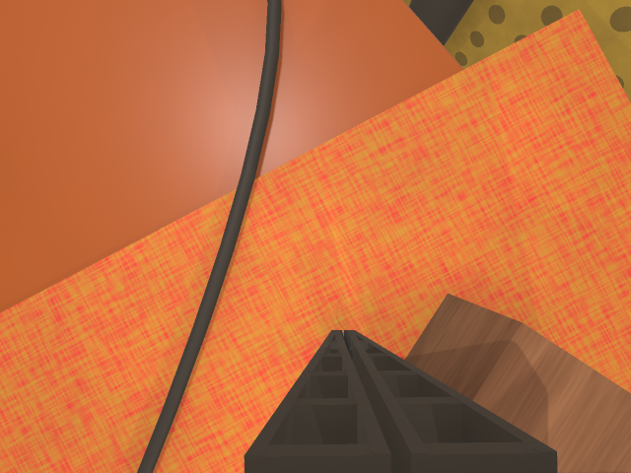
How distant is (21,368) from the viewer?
151 mm

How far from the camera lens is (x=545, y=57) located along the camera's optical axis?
0.502ft

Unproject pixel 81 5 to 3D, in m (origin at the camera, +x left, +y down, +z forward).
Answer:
(0.112, -0.110, 0.154)

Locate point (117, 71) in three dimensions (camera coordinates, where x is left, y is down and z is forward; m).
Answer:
(0.094, -0.079, 0.154)

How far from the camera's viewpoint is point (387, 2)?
154mm

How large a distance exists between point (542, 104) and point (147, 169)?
0.621 ft

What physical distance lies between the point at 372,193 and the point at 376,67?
6.0 cm

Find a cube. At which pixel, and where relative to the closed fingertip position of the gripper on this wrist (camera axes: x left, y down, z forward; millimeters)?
(528,384), offset (-51, -6, -51)

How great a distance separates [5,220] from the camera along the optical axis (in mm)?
153

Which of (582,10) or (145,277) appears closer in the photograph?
(145,277)

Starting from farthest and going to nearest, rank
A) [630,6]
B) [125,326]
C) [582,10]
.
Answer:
1. [582,10]
2. [630,6]
3. [125,326]

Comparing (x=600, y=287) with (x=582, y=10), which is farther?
(x=582, y=10)

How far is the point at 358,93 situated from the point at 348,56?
0.059 feet

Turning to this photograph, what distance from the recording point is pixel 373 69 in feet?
0.505

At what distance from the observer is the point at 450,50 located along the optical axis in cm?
61.7

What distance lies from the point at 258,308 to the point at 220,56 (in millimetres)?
121

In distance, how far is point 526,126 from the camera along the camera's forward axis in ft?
0.500

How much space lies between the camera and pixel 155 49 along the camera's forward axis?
15.4cm
